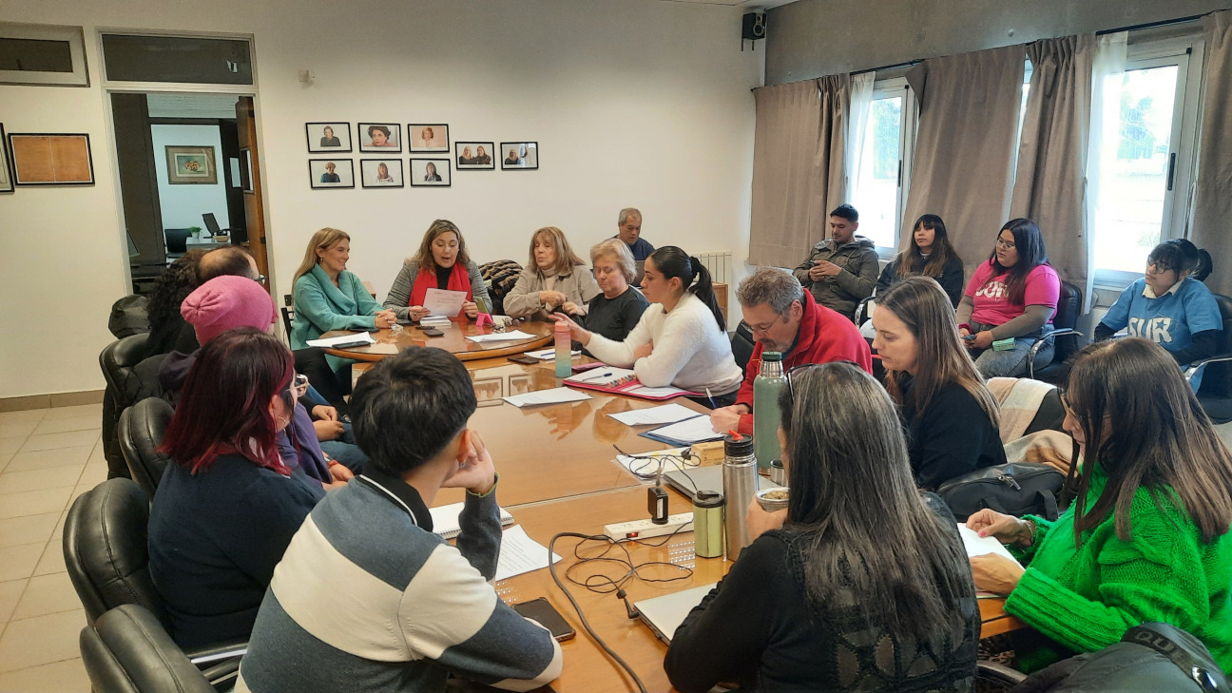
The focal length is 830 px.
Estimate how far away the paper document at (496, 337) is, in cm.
442.2
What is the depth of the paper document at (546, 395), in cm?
325.4
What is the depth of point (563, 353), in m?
3.598
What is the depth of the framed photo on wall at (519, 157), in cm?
698.4
